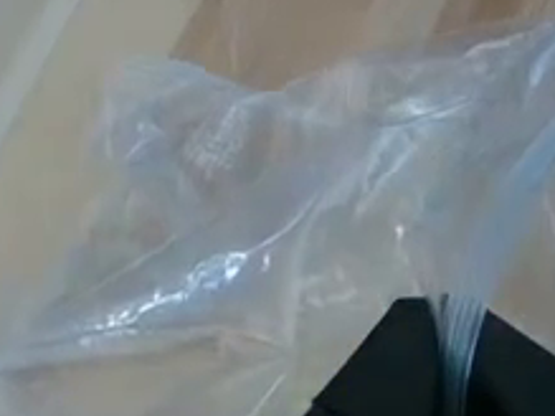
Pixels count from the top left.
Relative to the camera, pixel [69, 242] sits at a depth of 22.0 centimeters.
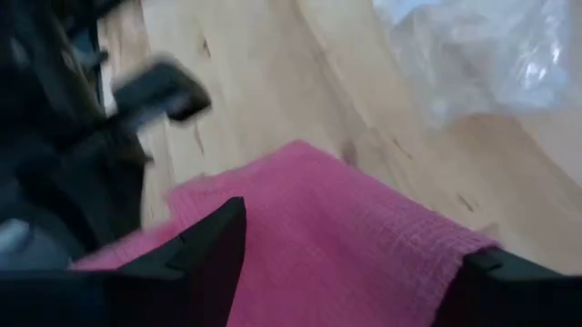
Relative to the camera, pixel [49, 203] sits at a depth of 15.9 centimeters.
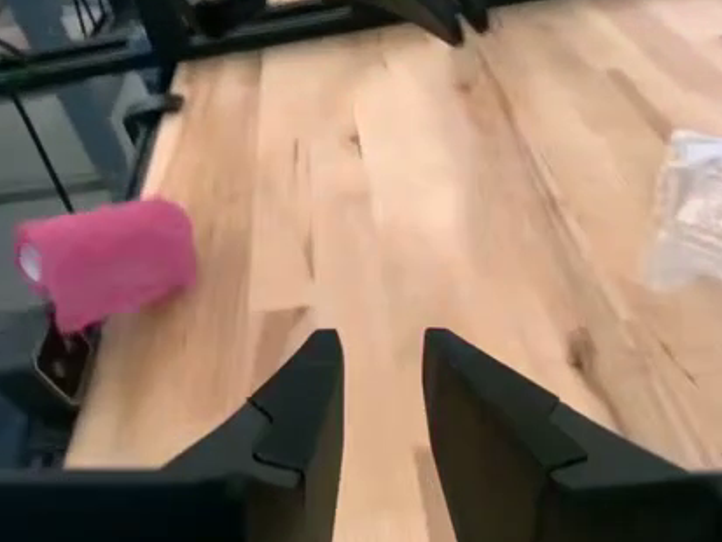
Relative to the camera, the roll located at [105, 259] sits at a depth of 32.0 centimeters.
